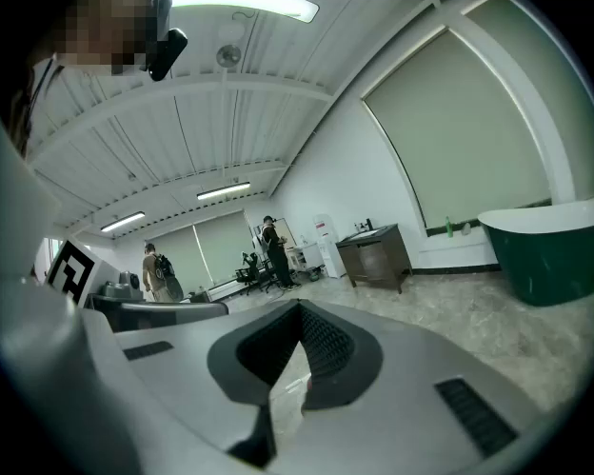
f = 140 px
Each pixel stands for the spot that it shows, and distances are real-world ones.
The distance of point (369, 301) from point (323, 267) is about one hundred eighty-two centimetres.
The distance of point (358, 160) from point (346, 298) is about two hundred two centimetres.
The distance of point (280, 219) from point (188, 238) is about three hundred seventeen centimetres.
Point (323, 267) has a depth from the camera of three hundred thirty-nine centimetres.
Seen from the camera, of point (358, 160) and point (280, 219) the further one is point (280, 219).
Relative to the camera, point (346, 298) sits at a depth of one hundred ninety-one centimetres.
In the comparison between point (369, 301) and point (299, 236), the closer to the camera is point (369, 301).
